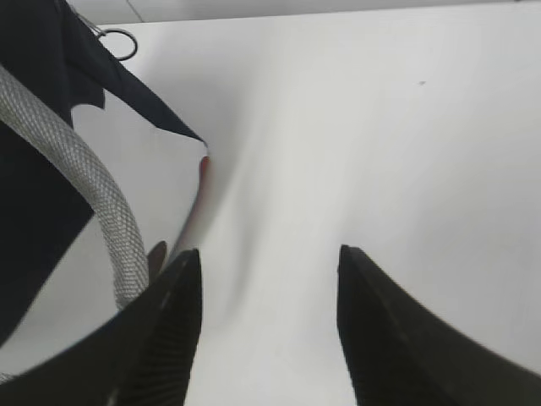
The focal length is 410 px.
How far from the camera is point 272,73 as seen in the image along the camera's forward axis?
37.4 cm

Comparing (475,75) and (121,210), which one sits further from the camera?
(475,75)

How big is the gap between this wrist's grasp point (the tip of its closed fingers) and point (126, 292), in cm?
4.4

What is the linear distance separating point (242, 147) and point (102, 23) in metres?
0.326

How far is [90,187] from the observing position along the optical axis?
0.131 m

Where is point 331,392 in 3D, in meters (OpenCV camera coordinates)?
(0.035, 0.121, 0.246)

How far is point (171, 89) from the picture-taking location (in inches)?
16.58

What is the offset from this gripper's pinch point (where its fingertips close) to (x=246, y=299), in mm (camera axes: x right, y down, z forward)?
(-17, 53, 170)

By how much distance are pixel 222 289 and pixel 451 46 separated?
0.819 ft

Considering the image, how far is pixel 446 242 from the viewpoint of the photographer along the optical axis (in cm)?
25.6

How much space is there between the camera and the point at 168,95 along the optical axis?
0.418m

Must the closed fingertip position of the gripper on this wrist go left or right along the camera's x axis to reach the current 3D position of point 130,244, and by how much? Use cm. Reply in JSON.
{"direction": "left", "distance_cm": 4.3}

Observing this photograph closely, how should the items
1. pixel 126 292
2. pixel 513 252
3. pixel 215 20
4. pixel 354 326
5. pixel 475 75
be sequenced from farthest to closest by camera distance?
pixel 215 20
pixel 475 75
pixel 513 252
pixel 126 292
pixel 354 326

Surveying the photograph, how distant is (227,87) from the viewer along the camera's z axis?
15.34 inches

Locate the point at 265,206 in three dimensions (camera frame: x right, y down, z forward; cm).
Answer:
(-0.6, 1.5, 31.7)

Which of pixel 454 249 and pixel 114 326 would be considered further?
pixel 454 249

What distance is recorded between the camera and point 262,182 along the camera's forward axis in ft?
1.077

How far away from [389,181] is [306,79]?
12.4cm

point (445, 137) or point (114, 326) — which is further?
point (445, 137)

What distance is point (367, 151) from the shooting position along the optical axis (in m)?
0.301

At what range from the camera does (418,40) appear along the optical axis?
33.0 centimetres

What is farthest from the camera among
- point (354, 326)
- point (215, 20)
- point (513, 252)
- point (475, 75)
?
point (215, 20)

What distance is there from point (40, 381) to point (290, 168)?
0.270 m

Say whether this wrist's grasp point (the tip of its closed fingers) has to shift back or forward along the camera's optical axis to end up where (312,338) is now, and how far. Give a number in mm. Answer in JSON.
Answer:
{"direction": "forward", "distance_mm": 141}

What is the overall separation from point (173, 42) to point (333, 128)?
23.0 centimetres

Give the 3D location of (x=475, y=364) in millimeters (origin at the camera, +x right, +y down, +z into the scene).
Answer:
(32, 28, 66)

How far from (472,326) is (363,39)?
23.6cm
